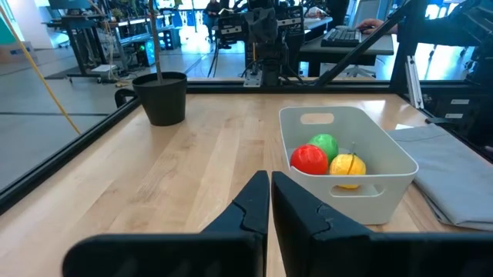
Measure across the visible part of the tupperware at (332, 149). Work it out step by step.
Physical size ≈ 21.8 cm
Endpoints: (278, 115), (404, 194)
Size in pixels = √((404 − 278)² + (194 − 115)²) = 149 px
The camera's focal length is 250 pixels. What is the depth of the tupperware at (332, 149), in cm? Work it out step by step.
Distance = focal length × physical size / size in pixels = 250 × 21.8 / 149 = 36.6 cm
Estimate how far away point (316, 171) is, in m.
0.348
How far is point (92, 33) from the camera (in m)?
4.193
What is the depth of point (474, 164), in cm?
38.2
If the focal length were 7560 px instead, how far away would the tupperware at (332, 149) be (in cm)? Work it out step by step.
Distance = focal length × physical size / size in pixels = 7560 × 21.8 / 149 = 1106.1 cm
